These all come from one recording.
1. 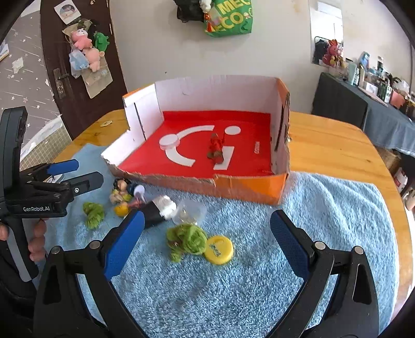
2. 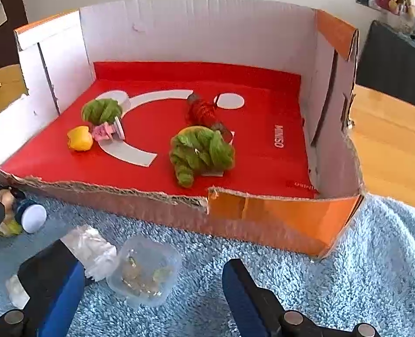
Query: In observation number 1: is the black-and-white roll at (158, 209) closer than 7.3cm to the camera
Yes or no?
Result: no
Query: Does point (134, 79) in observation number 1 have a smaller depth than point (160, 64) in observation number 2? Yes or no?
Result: no
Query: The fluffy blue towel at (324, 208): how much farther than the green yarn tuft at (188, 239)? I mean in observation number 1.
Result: roughly 2.3cm
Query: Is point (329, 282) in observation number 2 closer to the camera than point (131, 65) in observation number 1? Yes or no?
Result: yes
